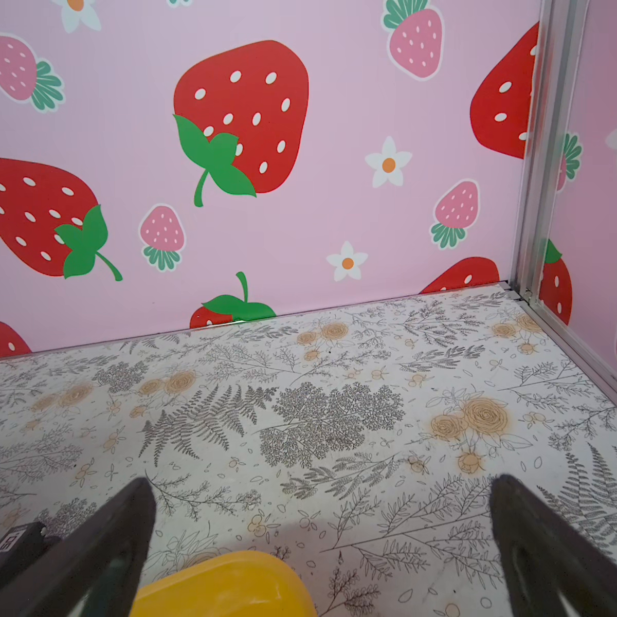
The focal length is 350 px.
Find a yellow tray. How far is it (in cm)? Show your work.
Pixel: (245, 583)
Edges: (151, 583), (303, 583)
Size in pixels = 303 - 151 = 152 px
Actual size ~ 9.0 cm
Distance = focal length * actual size / size in pixels = 350 * 9.0 / 152 = 20.7 cm
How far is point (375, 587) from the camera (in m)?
0.238
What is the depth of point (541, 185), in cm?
47.5
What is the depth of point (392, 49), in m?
0.424
